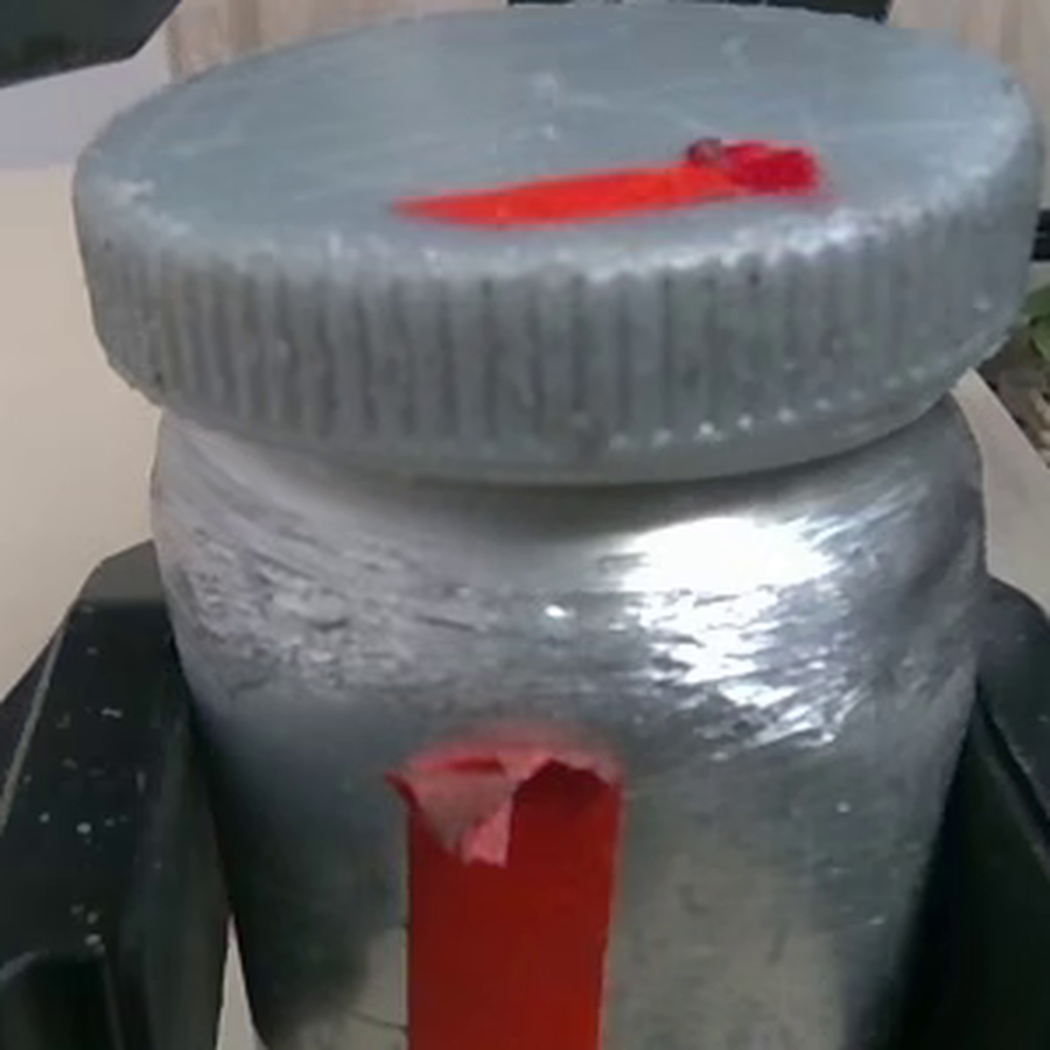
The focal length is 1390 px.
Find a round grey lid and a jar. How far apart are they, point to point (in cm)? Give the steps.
Round grey lid: at (271, 285), depth ~ 5.6 cm
Jar: at (582, 474), depth ~ 5.5 cm
Gap in the image plane ~ 1.5 cm
Depth gap = 5.6 - 5.5 = 0.1 cm
Straight-line distance = sqrt(gap in the image plane**2 + depth gap**2) = sqrt(1.5**2 + 0.1**2) = 1.5 cm
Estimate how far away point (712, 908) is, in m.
0.064
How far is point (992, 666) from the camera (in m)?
0.073
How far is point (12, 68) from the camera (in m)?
0.075
